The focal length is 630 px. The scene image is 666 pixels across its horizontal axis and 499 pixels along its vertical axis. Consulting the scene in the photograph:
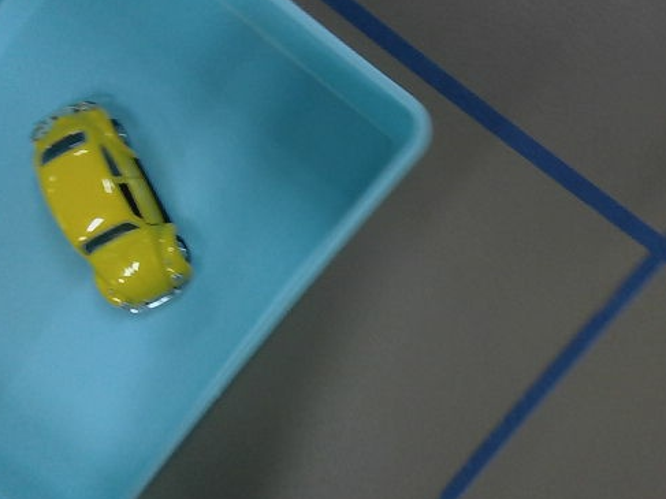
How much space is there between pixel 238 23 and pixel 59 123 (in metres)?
0.109

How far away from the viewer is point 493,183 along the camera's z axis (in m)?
0.342

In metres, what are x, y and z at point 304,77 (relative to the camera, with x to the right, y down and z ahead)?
(-0.015, -0.092, 0.341)

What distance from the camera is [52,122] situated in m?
0.347

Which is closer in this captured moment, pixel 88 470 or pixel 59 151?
pixel 59 151

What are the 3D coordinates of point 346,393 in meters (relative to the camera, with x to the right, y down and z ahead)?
(0.008, 0.083, 0.363)

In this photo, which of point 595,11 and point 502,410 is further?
point 502,410

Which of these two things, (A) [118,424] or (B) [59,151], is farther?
(A) [118,424]

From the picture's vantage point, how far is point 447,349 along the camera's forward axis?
35.4 cm

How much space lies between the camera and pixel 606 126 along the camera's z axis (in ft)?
1.090

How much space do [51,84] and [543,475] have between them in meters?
0.352

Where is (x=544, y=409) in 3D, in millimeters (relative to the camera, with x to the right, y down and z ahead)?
(120, 91, 352)

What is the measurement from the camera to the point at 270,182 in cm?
34.6

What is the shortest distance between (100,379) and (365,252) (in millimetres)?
169

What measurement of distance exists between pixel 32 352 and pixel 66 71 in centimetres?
15.9

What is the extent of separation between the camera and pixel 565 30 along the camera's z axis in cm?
33.0

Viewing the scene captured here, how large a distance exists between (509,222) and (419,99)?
0.083 metres

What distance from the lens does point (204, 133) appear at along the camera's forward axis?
348mm

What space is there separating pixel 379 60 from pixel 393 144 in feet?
0.148

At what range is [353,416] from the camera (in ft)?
1.194

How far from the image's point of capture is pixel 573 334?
1.133ft
